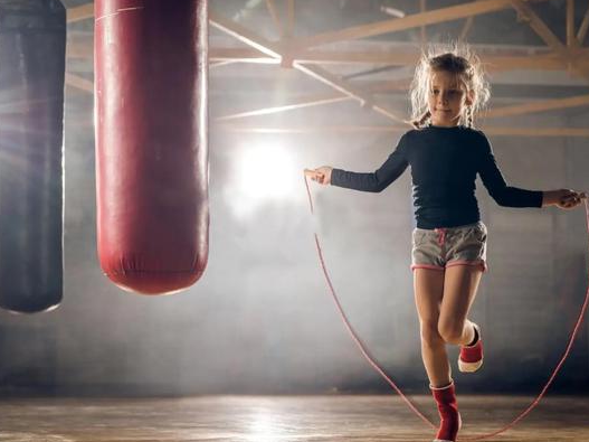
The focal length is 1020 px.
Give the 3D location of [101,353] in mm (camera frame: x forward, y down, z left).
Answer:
(9658, 1252, 1835)

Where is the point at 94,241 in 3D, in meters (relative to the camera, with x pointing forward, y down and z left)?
(9.65, 0.19, 1.90)

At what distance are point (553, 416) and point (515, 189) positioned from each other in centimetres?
262

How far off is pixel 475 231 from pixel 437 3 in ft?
20.4

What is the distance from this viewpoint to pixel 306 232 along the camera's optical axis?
9957 mm

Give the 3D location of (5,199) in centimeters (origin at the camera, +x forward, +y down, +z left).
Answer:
(500, -10, 142)

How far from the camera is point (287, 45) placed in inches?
275

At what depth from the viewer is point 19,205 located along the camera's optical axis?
4961 millimetres

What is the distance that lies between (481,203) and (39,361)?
450 cm

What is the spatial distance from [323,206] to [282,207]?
0.42m

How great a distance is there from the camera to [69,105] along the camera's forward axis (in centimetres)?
964

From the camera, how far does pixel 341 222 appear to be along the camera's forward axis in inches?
395

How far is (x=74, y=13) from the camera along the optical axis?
6.38m

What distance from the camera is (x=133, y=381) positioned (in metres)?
9.66

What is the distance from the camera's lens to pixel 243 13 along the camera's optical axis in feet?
30.6

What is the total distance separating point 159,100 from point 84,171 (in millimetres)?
6037

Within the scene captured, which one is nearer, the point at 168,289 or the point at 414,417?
the point at 168,289

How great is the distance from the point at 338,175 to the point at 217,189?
20.3ft

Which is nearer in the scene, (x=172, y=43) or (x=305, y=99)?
(x=172, y=43)

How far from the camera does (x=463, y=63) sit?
349 centimetres

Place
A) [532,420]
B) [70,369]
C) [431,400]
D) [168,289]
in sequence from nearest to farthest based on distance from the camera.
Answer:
[168,289] → [532,420] → [431,400] → [70,369]

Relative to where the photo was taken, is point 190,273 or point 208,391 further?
point 208,391

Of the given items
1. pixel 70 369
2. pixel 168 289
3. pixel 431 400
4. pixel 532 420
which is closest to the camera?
pixel 168 289
